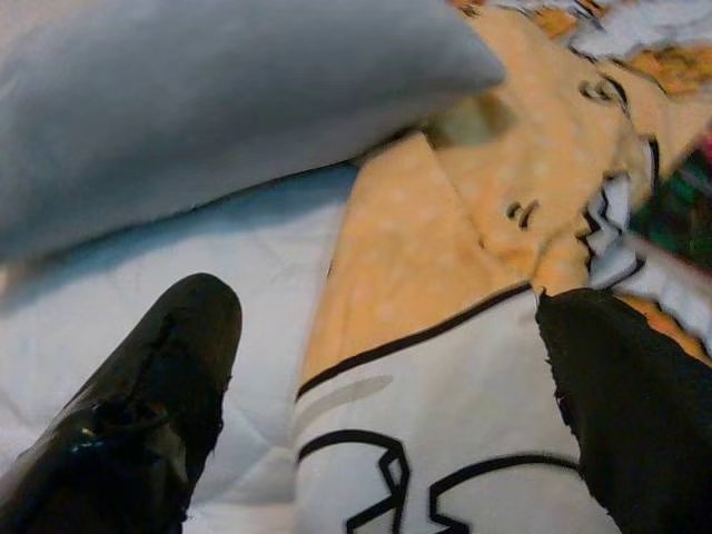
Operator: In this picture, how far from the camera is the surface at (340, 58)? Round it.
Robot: 29 cm or so.
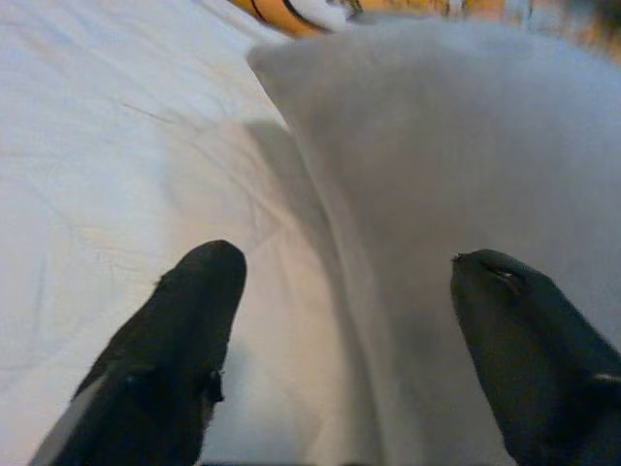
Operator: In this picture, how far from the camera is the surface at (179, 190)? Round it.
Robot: 25 cm or so.
